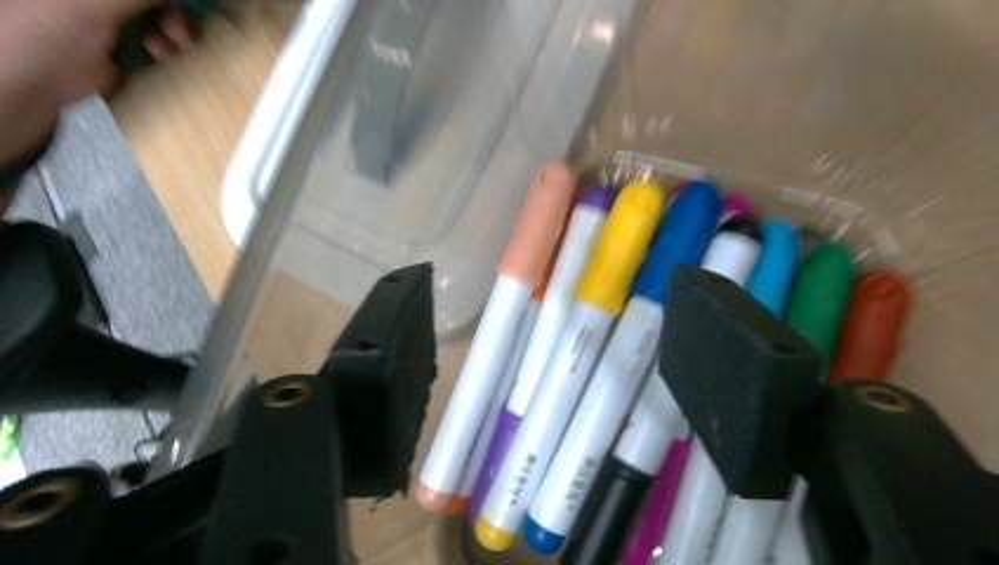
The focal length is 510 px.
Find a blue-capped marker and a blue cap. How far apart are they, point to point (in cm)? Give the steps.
Blue-capped marker: at (625, 366), depth ~ 17.4 cm
Blue cap: at (689, 227), depth ~ 17.1 cm
Difference in the image plane ~ 5.1 cm
Depth difference = 17.4 - 17.1 = 0.3 cm
Total distance = sqrt(difference in the image plane**2 + depth difference**2) = sqrt(5.1**2 + 0.3**2) = 5.1 cm
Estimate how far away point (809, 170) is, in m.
0.194
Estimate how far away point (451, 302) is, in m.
0.221
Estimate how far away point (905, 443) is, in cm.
6.0
